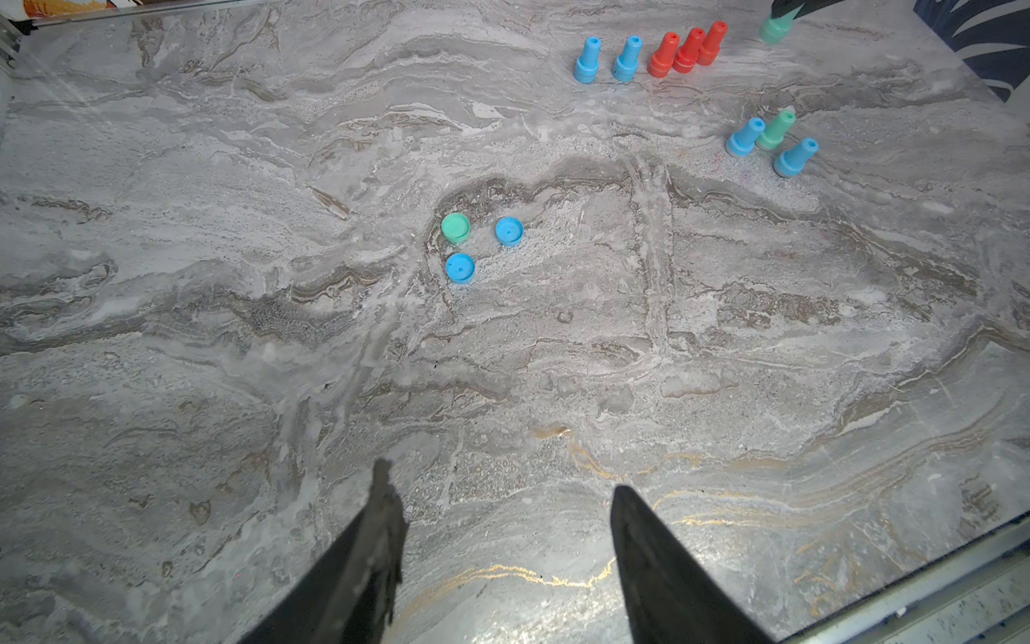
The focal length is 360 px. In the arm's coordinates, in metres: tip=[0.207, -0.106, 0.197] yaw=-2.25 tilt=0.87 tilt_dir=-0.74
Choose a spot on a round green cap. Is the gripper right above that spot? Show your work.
Round green cap: at (457, 226)
Going straight down, the gripper lands at: (488, 481)
Offset right in the image: about -0.034 m
Offset up in the image: about 0.204 m
Image right, in the arm's axes = (cos(yaw), sin(yaw)) = (cos(-2.25), sin(-2.25)) = (-0.628, -0.778)
Image up, in the arm's axes = (-sin(yaw), cos(yaw)) = (0.778, -0.628)
Move = offset right * image right + offset up * image up = -0.034 * (-0.628, -0.778) + 0.204 * (0.778, -0.628) = (0.180, -0.102) m
New position = tip + move = (0.207, -0.106) + (0.180, -0.102) = (0.387, -0.208) m
Length of the move = sqrt(0.180^2 + (-0.102)^2) = 0.207 m
Lined up (within 0.02 m)? 0.207 >= 0.02, so no
